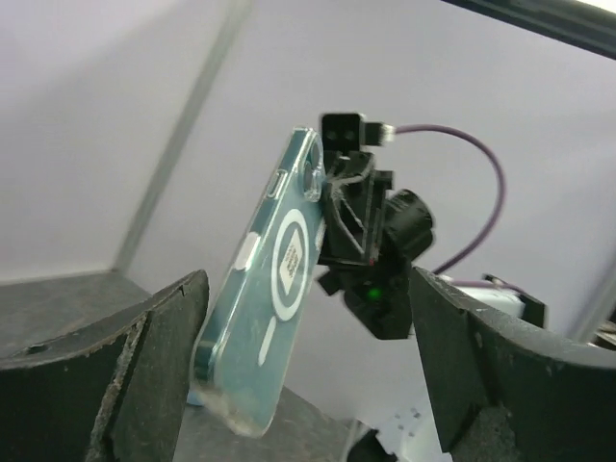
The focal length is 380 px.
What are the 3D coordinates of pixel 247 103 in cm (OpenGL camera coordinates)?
(-16.2, 31.9, -92.9)

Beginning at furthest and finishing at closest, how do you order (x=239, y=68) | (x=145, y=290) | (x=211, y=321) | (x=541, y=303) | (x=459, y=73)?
(x=145, y=290), (x=239, y=68), (x=459, y=73), (x=541, y=303), (x=211, y=321)

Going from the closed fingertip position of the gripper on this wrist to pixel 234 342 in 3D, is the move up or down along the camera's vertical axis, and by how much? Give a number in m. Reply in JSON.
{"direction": "down", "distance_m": 0.019}

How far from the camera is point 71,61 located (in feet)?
2.156

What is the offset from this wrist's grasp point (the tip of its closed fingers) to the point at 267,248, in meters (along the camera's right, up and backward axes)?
(-0.017, 0.012, -0.004)

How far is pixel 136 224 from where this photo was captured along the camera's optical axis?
100.3cm

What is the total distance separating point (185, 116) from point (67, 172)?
1.057ft

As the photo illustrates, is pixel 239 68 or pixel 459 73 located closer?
pixel 459 73

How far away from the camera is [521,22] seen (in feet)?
2.442

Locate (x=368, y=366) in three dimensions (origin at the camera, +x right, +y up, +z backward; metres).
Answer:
(0.124, -0.304, -0.854)

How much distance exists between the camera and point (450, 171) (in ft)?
2.590

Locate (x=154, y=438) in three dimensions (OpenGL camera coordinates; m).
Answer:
(-0.042, -0.054, -0.098)

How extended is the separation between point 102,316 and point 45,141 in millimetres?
353

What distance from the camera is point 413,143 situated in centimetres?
80.6

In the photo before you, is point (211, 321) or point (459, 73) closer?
point (211, 321)

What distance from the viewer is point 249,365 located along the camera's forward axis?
141 mm

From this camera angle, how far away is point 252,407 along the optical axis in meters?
0.143

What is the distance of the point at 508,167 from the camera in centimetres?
76.4

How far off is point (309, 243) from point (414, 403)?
43.5 centimetres

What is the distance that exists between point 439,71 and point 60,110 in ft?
2.466

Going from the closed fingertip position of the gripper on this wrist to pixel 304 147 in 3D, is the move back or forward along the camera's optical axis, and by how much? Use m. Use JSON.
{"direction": "forward", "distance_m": 0.042}

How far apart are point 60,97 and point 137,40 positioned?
0.193 m

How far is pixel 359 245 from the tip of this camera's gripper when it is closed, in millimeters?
133

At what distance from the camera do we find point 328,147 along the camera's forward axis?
0.364 metres

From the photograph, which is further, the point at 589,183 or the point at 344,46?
the point at 344,46

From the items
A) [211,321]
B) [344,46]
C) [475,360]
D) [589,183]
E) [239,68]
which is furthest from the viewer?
[239,68]

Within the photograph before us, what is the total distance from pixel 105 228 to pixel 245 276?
3.043 feet
